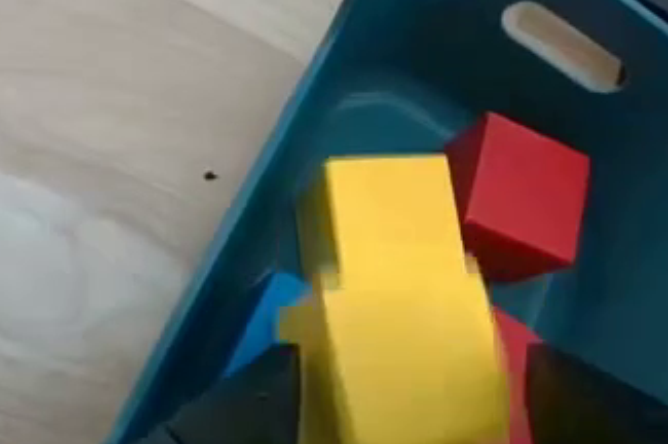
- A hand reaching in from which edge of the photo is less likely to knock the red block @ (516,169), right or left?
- Left.
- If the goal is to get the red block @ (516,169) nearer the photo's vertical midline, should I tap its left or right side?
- Right.
